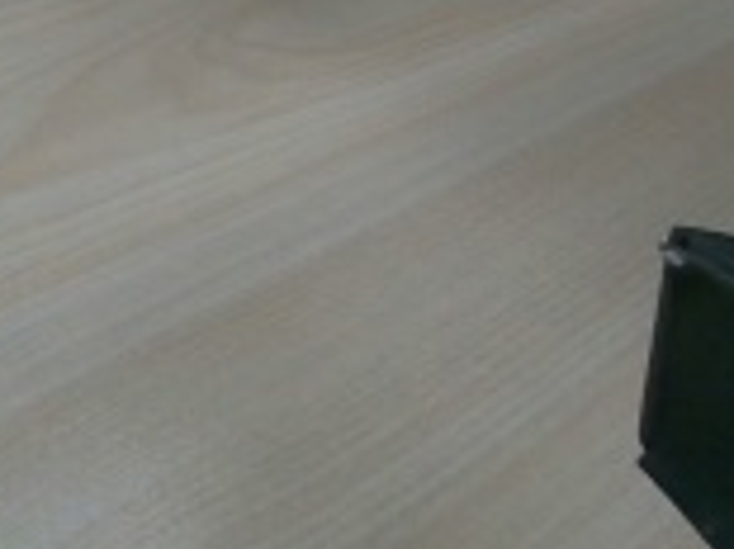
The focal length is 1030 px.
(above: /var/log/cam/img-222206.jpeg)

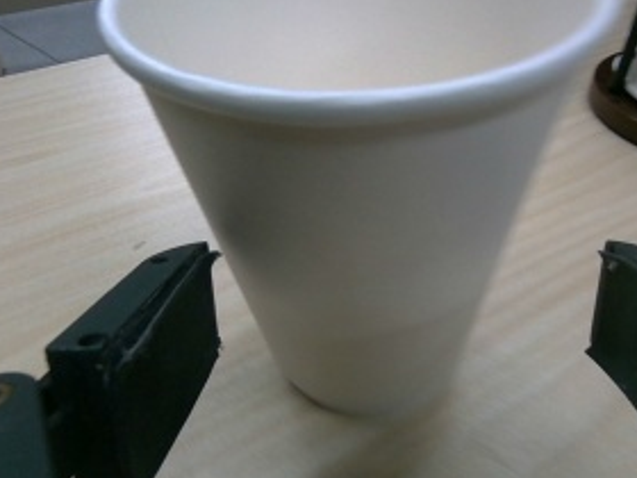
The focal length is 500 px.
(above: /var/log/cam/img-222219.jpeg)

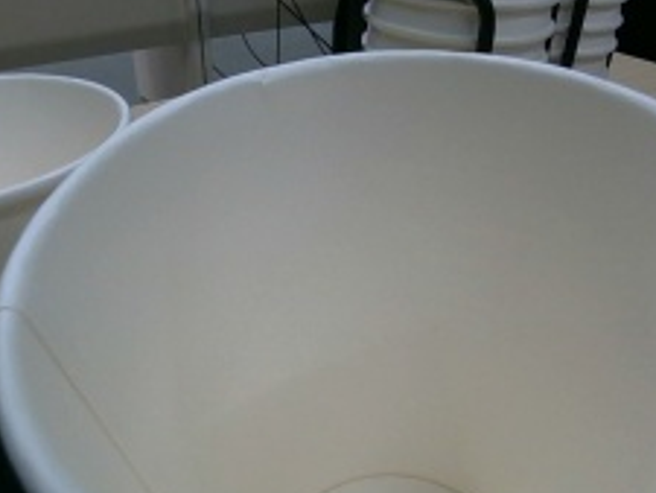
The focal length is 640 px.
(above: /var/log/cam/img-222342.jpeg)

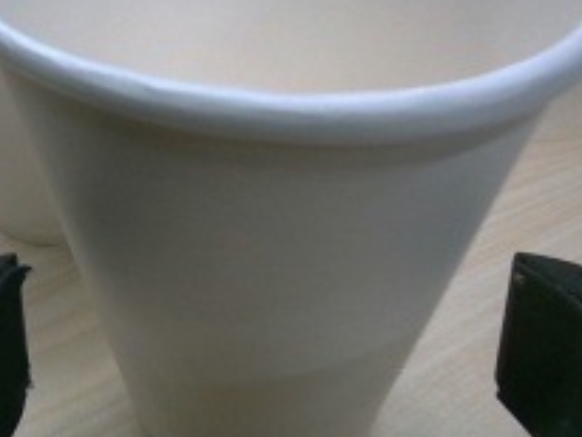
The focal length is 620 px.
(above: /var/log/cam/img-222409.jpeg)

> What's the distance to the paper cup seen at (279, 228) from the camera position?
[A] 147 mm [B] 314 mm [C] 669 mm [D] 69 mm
[D] 69 mm
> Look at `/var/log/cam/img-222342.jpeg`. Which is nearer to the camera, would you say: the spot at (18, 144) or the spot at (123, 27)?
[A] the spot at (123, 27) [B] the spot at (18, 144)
[B] the spot at (18, 144)
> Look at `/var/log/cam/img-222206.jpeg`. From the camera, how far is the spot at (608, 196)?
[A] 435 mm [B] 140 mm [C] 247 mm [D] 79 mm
[C] 247 mm
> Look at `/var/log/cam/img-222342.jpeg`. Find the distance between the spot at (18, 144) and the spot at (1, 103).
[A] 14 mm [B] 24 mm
[A] 14 mm
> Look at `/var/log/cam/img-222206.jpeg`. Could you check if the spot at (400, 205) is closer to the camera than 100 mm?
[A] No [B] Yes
[A] No
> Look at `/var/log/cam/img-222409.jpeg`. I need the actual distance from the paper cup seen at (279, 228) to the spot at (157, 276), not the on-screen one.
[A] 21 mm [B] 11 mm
[A] 21 mm
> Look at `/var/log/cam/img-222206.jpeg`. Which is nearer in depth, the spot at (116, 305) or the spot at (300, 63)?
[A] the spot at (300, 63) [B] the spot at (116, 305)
[B] the spot at (116, 305)
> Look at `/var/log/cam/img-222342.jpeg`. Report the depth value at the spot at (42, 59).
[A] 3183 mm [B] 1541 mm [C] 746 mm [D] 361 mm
[B] 1541 mm
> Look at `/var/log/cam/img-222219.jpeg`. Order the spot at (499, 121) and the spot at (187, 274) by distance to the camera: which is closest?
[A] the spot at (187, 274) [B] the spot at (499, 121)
[B] the spot at (499, 121)
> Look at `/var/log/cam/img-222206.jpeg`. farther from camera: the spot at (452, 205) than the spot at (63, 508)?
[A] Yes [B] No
[A] Yes
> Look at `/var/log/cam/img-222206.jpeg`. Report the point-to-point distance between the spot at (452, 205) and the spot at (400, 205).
12 mm.
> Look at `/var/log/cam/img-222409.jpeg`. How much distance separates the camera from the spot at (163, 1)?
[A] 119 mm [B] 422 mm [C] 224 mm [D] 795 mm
[A] 119 mm
